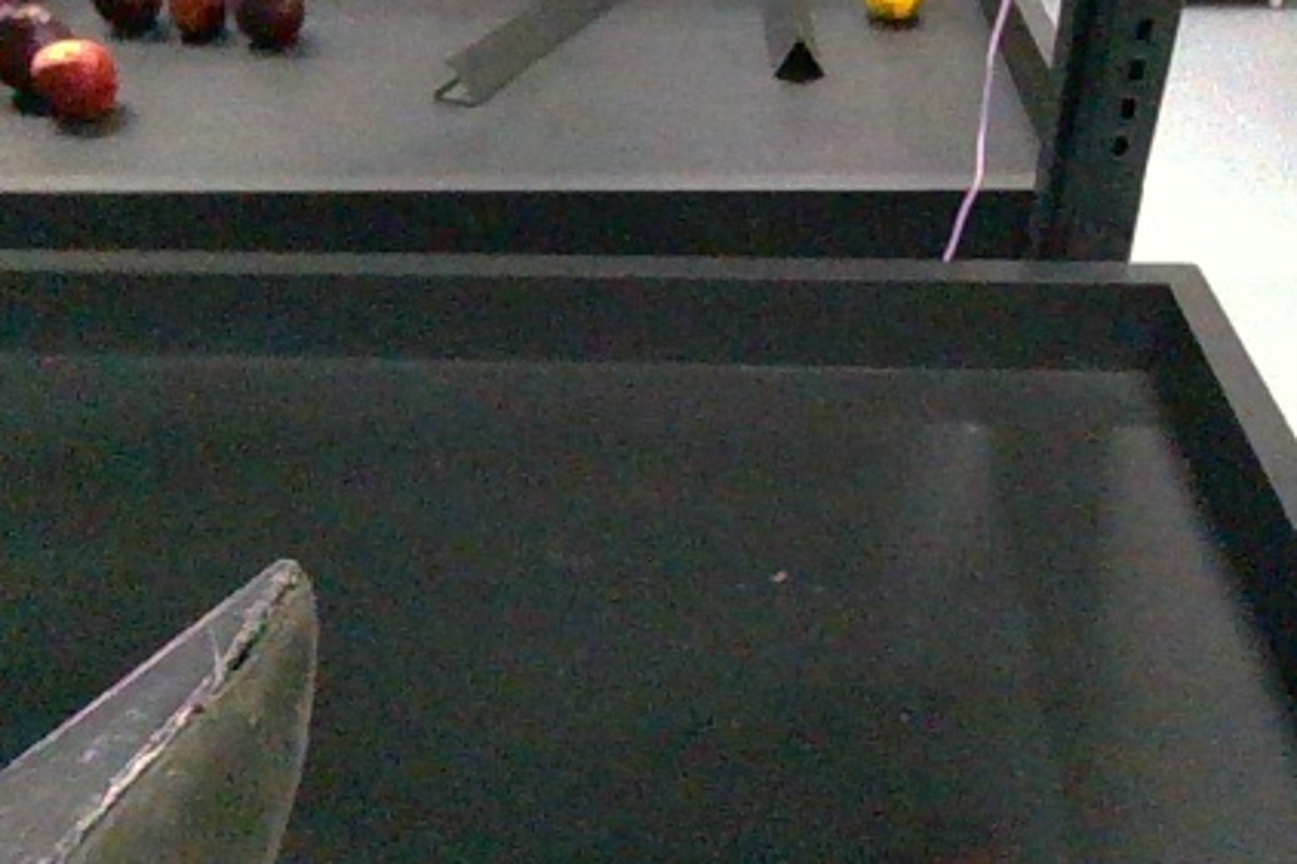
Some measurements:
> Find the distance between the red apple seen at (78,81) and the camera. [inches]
Somewhere near 44.9 in.
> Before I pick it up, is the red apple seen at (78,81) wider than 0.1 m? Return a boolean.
False
